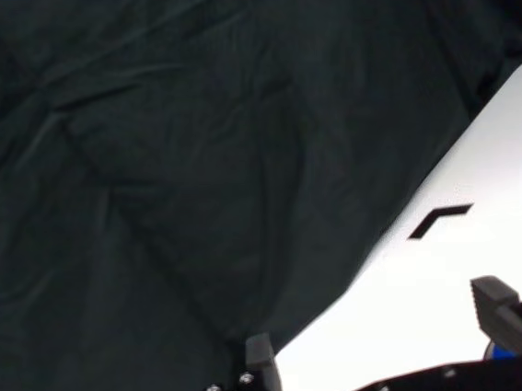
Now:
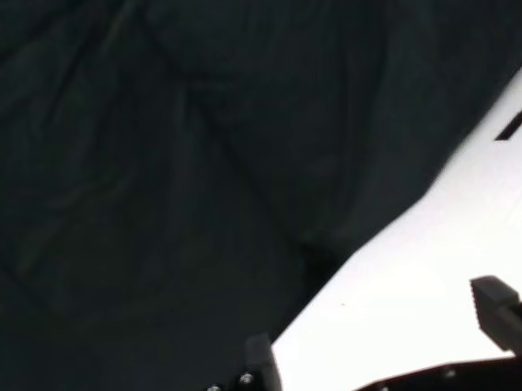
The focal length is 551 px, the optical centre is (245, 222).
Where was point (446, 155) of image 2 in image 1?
[365, 252]
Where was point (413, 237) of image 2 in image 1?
[334, 335]
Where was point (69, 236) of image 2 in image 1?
out of view
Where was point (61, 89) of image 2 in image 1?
out of view
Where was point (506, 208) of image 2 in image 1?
[416, 307]
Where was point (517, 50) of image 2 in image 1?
[426, 154]
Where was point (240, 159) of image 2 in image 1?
[164, 260]
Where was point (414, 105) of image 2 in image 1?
[331, 206]
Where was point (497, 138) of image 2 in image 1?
[410, 237]
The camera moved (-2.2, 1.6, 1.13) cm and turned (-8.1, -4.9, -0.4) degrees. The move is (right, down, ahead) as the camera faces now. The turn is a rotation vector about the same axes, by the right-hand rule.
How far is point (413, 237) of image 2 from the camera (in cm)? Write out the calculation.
Match in image 1: (334, 335)
Lens distortion: small
Without the rotation = (334, 335) rotated by (8.1, 4.9, 0.4) degrees = (381, 258)
Shift in x = 381 - 413 = -32 px
Pixels from centre = 381 - 245 = 136 px
Depth = (focal length · move right - pixels from centre · move ahead) / shift = (551 · (-2.2) - 136 · 1.13) / (-32) = (-1212.2 - 153.68) / (-32) = -1365.88 / (-32) = 42.7 cm
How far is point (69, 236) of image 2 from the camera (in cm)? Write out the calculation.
Match in image 1: out of view, so can't triangulate
Depth by eye ≈ 32.5 cm
